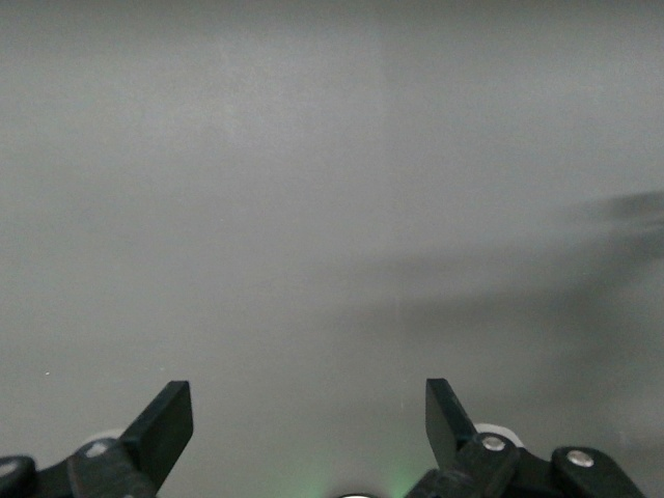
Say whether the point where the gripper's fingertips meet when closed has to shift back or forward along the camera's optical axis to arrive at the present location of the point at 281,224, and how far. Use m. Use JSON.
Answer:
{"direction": "forward", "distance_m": 0.420}

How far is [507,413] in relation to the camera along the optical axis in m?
0.645

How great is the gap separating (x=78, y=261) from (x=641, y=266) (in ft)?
2.760

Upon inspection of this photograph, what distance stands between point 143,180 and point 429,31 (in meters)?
0.442

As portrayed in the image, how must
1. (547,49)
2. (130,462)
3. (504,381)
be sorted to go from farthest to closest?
(504,381) > (547,49) > (130,462)

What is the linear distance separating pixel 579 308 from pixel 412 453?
13.87 inches

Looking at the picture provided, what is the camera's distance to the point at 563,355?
62.4 centimetres

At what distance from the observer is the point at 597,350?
62.1cm

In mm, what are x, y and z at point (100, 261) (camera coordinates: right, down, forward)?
(-352, 13, 598)

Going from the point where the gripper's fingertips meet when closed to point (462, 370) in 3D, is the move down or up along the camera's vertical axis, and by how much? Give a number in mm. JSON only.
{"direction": "down", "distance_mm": 122}

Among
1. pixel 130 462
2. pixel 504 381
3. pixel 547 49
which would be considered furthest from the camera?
pixel 504 381

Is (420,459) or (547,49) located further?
(420,459)

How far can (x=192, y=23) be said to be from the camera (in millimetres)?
527

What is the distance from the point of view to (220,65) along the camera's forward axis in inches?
21.19

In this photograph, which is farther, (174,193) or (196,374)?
(196,374)

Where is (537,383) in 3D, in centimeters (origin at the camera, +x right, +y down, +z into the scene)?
(32.2, 20.6, 63.4)

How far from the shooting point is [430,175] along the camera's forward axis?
56.7 cm

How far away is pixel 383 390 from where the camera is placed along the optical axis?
2.096 ft

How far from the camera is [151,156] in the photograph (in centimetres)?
56.4

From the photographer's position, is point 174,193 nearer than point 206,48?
No

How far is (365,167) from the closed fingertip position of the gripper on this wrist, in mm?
444

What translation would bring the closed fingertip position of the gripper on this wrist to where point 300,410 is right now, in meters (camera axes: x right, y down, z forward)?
(-0.046, 0.191, 0.484)

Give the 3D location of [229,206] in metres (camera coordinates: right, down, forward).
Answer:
(-0.152, -0.067, 0.579)

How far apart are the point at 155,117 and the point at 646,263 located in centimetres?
74.1

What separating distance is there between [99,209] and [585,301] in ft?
2.417

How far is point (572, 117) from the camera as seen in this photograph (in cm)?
54.9

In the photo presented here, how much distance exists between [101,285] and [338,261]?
0.363 m
